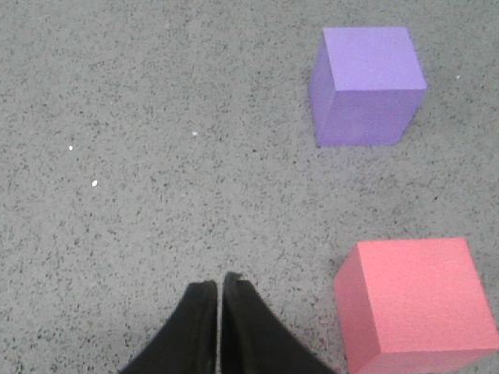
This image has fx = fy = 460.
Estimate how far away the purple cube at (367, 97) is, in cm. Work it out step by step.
Physical size ≈ 8.3 cm
Endpoints: (367, 27), (367, 144)
Apparent size = 144 - 27 = 117 px
Depth = focal length × physical size / apparent size = 460 × 8.3 / 117 = 32.6 cm
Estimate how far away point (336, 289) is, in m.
0.290
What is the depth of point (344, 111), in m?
0.321
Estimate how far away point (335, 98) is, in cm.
31.0
